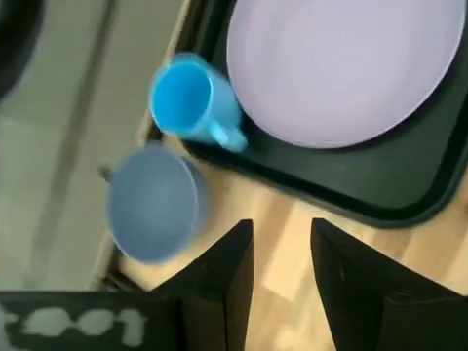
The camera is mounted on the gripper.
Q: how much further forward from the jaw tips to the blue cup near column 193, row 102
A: 29.9 centimeters.
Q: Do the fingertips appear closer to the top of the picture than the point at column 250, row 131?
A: No.
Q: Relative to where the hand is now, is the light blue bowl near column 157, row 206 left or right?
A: Left.
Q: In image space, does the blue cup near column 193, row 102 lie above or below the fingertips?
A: Above.
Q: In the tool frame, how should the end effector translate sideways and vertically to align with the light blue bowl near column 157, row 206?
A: Left: 15.2 centimeters / down: 13.7 centimeters.
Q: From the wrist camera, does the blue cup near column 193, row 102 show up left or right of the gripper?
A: Left.
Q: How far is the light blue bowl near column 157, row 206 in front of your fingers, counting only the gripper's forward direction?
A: 31.5 centimeters.
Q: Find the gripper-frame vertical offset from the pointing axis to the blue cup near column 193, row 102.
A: Up: 1.0 centimeters.
